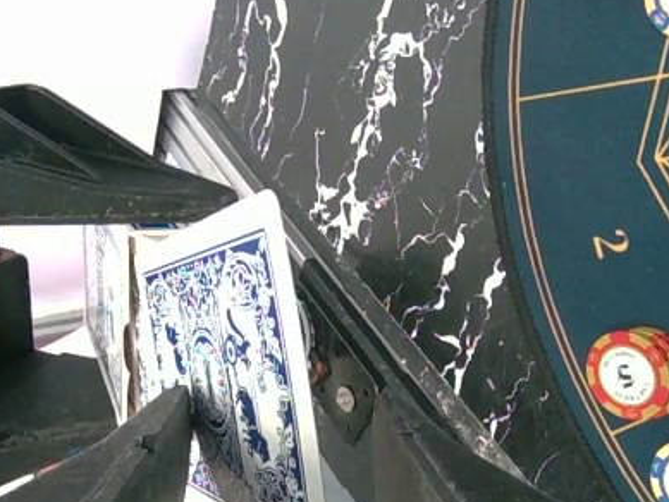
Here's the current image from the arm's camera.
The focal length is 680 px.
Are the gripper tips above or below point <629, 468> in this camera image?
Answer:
above
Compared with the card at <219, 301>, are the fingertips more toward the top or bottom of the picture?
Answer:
bottom
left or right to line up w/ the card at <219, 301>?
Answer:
left
